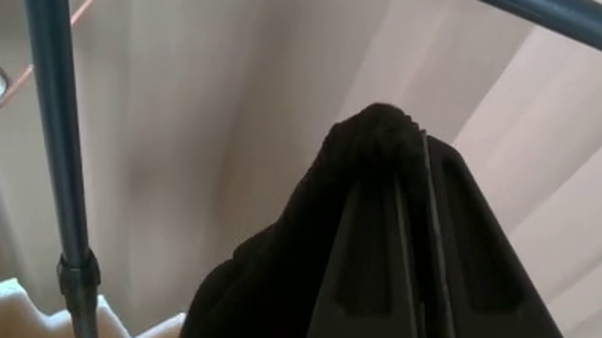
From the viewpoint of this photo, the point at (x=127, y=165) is 0.752 m away.
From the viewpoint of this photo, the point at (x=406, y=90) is 0.593 m away.
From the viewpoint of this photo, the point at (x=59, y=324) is 1.208 m away.
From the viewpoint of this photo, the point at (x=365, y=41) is 0.554 m away.
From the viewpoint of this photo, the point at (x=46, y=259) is 1.021 m away.
